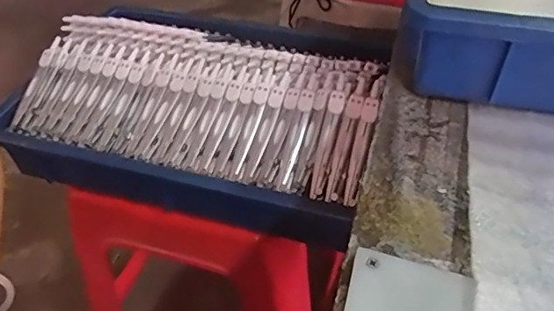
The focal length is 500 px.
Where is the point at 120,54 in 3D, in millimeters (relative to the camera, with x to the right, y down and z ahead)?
(-177, -114, 559)

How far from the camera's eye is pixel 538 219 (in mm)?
290

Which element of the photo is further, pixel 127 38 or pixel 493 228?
pixel 127 38

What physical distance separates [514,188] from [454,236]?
0.052 m

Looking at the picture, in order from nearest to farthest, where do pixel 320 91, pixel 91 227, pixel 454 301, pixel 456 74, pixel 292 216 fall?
pixel 454 301, pixel 456 74, pixel 292 216, pixel 320 91, pixel 91 227

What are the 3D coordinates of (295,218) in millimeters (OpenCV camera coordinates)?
(16, 56, 448)

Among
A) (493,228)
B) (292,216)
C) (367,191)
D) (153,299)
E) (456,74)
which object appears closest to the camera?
(493,228)

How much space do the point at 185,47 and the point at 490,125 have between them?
348 mm

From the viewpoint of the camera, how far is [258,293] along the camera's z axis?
558 mm

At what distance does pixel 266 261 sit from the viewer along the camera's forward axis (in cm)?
52.4

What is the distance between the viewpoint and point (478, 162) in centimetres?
32.5

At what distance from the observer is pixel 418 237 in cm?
28.9

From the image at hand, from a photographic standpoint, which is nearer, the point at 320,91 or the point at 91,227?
the point at 320,91

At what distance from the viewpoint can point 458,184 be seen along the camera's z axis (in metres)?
0.319

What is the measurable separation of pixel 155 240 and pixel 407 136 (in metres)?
0.326

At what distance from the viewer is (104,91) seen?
529 millimetres

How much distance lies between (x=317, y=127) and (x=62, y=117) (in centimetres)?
27.1

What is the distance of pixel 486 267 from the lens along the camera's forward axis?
0.259 meters

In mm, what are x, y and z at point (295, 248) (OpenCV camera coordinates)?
(19, 99, 539)

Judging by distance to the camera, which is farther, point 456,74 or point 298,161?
point 298,161

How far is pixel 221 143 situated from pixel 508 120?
0.259 m

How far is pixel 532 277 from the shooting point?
25.8 centimetres

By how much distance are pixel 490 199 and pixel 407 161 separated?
0.056m
